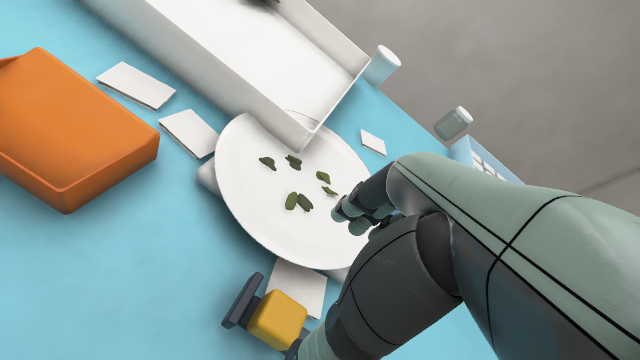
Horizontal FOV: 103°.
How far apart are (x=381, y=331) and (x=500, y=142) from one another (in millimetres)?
2773

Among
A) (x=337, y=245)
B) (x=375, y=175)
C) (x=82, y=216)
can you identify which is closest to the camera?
(x=375, y=175)

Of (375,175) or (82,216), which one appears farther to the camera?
(82,216)

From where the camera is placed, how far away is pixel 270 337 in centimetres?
26.6

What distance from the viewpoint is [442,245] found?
3.19 inches

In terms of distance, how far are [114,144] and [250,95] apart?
0.203 metres

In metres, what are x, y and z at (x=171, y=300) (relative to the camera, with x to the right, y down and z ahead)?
(-0.160, 0.130, 0.274)

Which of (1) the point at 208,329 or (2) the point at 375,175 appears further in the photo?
(1) the point at 208,329

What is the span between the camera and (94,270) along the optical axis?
0.836 ft

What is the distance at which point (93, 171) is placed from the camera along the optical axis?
27.9cm

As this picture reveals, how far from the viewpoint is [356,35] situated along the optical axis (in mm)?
2193

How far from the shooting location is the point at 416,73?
2.211 m

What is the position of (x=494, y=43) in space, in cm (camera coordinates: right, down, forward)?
(131.3, -102.7, 191.7)

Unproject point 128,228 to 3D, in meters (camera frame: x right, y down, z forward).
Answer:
(-0.218, 0.055, 0.290)

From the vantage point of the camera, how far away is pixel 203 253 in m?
0.318

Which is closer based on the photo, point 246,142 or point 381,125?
point 246,142

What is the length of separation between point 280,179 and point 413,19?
2176 mm

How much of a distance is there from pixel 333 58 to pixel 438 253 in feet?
2.922

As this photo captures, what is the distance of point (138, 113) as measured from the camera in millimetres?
376

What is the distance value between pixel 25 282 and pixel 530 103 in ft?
9.128

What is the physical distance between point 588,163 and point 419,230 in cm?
307.8

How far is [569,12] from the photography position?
1.694 m

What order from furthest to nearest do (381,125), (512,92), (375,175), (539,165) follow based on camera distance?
(539,165), (512,92), (381,125), (375,175)
